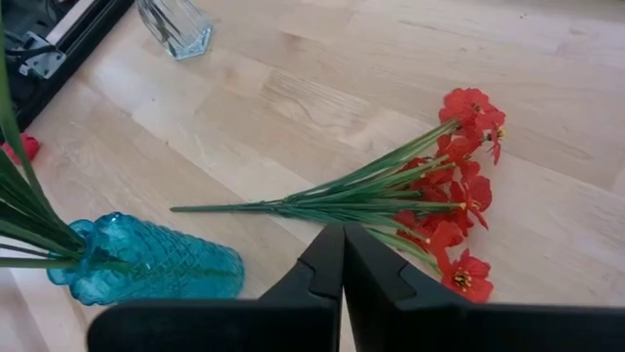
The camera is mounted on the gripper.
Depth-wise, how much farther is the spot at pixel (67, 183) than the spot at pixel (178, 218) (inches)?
3.5 in.

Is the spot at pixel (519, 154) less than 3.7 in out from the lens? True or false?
False.

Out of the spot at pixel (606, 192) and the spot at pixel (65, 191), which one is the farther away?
The spot at pixel (65, 191).

